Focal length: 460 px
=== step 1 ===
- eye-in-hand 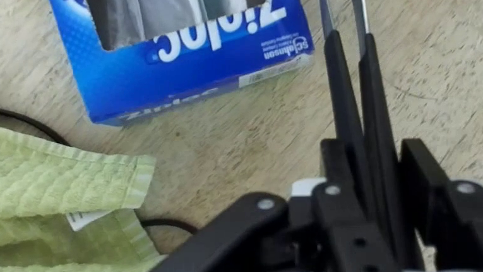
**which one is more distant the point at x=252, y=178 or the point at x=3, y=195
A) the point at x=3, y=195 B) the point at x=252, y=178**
B

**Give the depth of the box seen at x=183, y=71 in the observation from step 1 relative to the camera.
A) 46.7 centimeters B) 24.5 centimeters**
B

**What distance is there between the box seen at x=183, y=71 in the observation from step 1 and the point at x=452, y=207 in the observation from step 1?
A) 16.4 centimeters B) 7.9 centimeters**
A

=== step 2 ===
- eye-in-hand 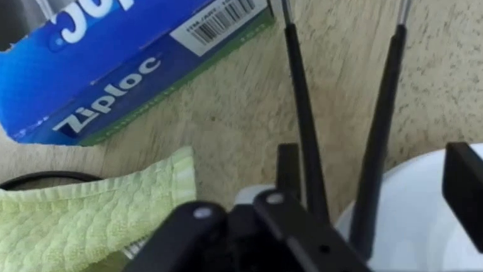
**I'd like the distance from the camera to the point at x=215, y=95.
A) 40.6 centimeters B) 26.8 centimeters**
B

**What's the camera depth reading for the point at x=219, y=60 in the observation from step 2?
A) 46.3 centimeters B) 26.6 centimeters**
B

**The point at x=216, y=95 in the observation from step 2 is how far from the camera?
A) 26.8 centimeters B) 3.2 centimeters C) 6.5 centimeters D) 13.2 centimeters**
A

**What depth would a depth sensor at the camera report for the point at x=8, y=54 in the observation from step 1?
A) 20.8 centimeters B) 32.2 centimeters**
B

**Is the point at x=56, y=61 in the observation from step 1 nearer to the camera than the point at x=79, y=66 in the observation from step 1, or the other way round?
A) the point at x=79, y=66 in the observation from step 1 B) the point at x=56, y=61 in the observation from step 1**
A

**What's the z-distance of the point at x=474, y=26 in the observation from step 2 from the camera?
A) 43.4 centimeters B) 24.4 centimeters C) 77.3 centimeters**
B

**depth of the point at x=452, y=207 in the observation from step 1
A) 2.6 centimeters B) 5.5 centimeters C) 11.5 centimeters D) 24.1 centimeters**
C

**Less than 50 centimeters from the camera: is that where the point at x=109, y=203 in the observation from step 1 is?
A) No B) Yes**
B

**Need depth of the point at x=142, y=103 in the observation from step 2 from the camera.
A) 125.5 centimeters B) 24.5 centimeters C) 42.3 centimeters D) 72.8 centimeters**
B

